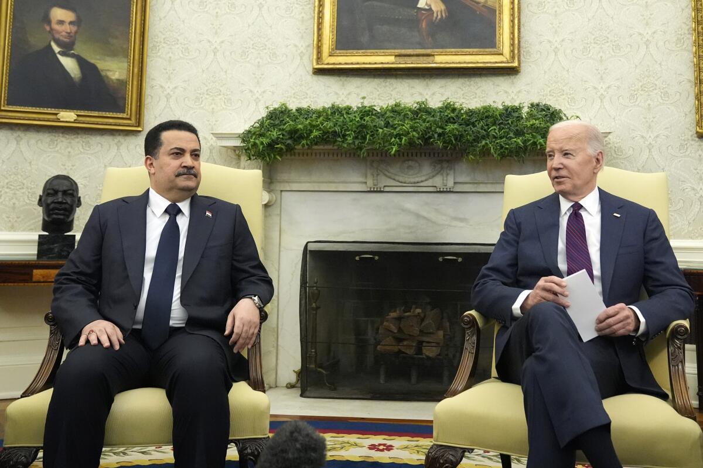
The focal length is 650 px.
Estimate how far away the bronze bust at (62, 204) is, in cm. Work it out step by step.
Edges: (59, 174), (59, 234)
True size ≈ 38.6 cm
Apparent size = 234 - 174 = 60 px
Distance = focal length * true size / apparent size = 650 * 38.6 / 60 = 418.2 cm
